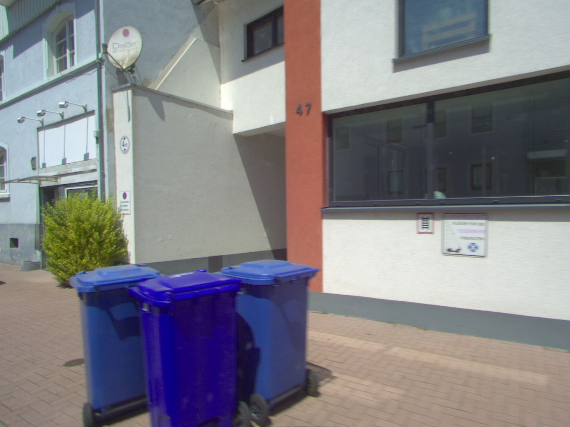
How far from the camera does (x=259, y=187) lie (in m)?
10.9

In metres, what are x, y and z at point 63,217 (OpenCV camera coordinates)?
(-4.63, 0.08, 7.58)

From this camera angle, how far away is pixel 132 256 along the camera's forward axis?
26.4 ft

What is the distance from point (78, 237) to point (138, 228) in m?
1.13

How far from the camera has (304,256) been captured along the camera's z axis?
5.32 meters

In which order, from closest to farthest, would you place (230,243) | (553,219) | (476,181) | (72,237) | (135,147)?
(553,219) → (72,237) → (135,147) → (476,181) → (230,243)

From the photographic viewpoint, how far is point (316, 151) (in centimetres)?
518

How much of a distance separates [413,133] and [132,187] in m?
6.05

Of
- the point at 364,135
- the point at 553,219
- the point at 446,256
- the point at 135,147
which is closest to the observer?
the point at 553,219

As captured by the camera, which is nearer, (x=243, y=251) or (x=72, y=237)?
(x=72, y=237)

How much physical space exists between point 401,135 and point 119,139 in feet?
20.4

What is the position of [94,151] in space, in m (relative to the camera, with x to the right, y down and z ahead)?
(-4.53, -1.43, 8.61)

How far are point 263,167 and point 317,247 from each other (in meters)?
6.20

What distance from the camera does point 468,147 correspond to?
16.5 metres

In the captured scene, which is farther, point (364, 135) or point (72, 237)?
point (72, 237)

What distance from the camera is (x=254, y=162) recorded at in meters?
10.7

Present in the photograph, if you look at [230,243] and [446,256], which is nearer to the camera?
[446,256]

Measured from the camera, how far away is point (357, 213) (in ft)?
15.9

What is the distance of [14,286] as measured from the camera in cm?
787

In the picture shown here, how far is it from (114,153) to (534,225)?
322 inches

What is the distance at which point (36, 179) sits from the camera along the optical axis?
9245 millimetres

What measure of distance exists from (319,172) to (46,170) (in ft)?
28.3

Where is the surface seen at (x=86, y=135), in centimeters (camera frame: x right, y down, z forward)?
(-482, -183, 880)
